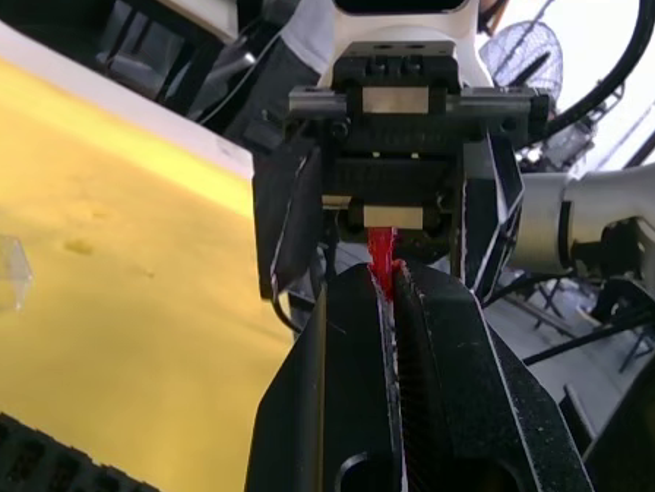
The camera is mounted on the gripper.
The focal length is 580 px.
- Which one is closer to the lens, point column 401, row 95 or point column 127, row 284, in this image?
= point column 401, row 95
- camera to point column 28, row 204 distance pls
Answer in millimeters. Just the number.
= 368
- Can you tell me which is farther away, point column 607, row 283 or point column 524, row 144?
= point column 607, row 283
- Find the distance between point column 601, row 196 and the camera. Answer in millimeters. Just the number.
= 332
